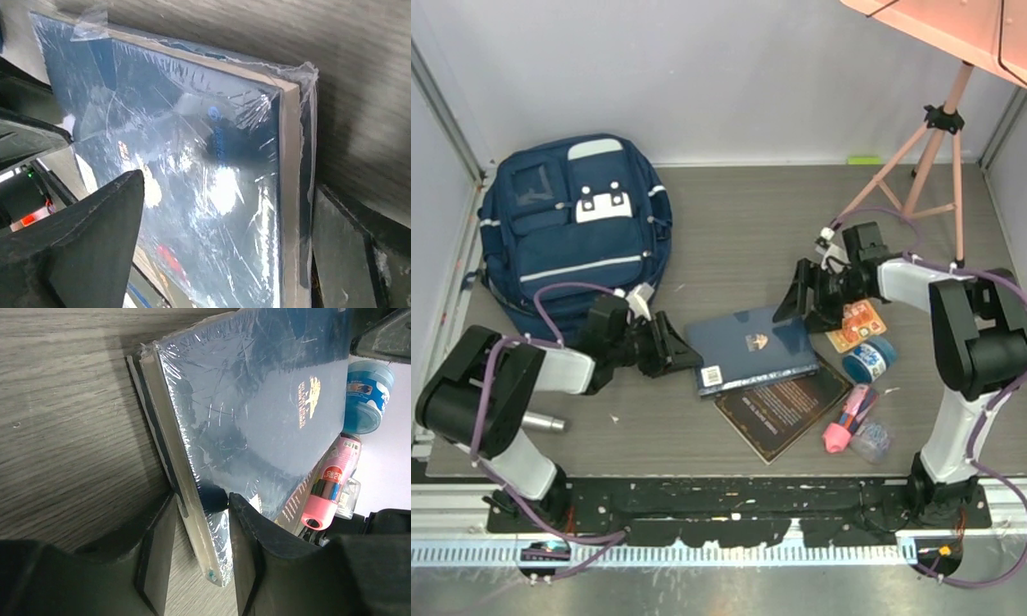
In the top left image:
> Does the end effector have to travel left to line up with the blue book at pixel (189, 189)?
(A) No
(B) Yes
(B)
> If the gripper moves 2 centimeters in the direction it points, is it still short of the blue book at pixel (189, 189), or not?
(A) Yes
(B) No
(B)
